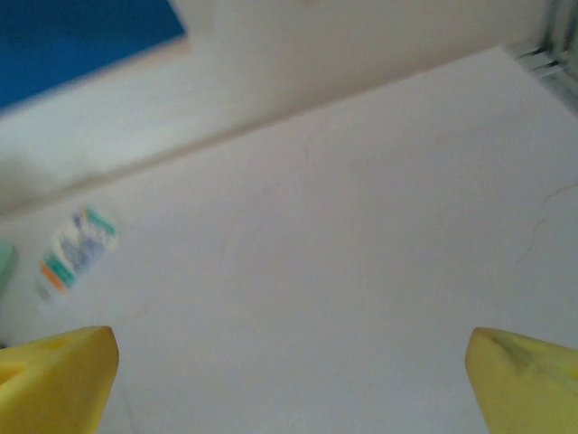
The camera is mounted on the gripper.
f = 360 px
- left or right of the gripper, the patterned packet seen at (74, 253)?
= left
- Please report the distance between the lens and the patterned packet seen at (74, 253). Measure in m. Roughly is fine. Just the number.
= 0.41
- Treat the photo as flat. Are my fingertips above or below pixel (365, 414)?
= above
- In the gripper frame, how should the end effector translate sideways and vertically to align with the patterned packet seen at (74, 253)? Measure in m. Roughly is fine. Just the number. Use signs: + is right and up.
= [-0.25, -0.15]
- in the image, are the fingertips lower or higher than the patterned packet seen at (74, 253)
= lower
